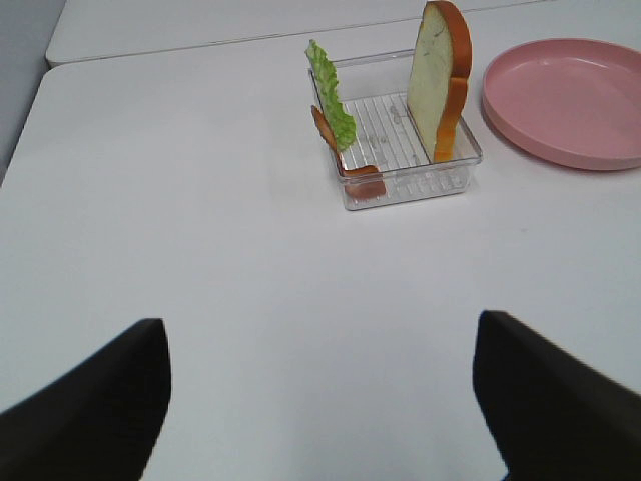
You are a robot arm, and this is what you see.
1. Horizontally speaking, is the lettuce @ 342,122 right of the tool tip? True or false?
True.
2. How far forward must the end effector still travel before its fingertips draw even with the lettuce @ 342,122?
The lettuce @ 342,122: 40.7 cm.
